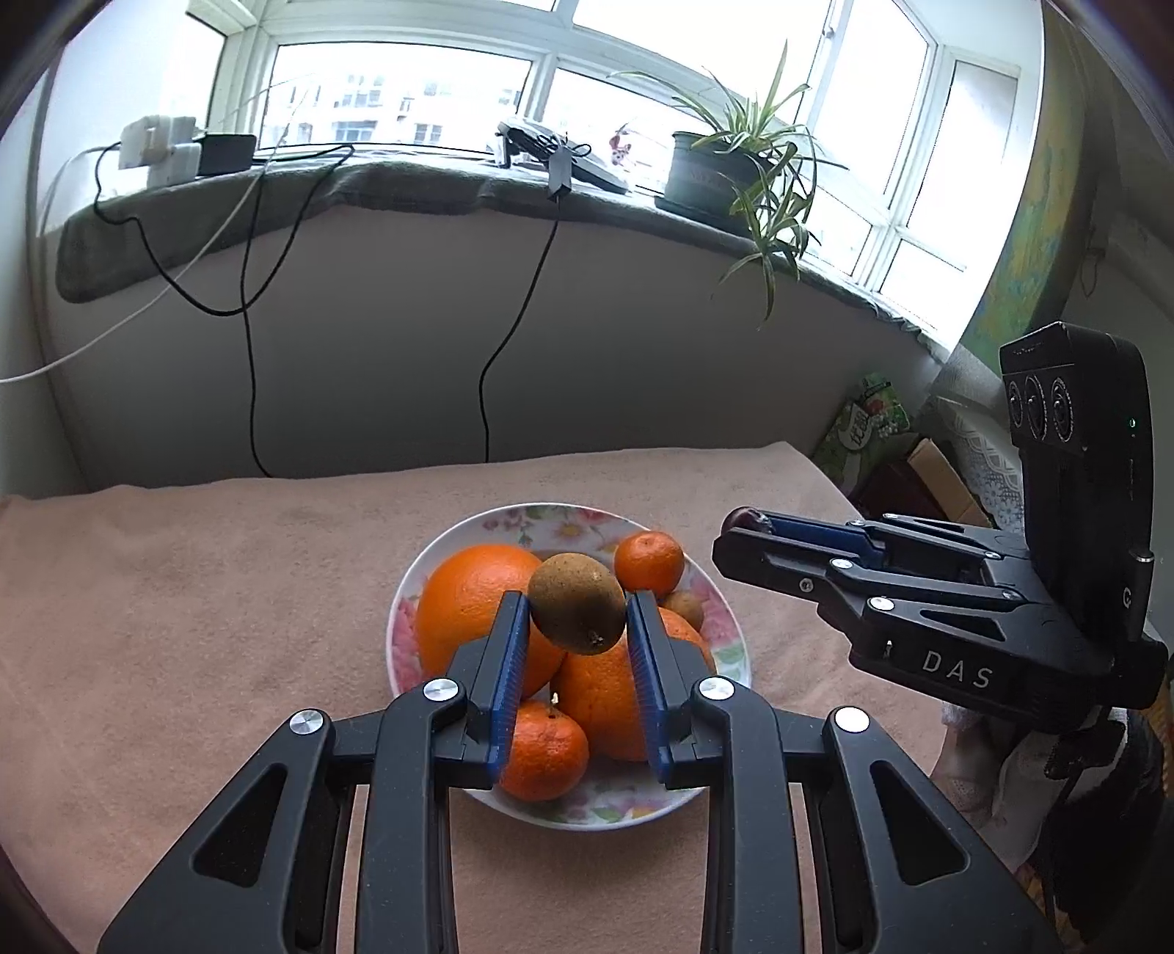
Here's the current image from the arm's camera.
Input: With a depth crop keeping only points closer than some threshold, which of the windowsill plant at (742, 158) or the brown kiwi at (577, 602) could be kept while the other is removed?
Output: the brown kiwi
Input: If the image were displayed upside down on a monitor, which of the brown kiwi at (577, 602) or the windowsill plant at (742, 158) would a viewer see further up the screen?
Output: the brown kiwi
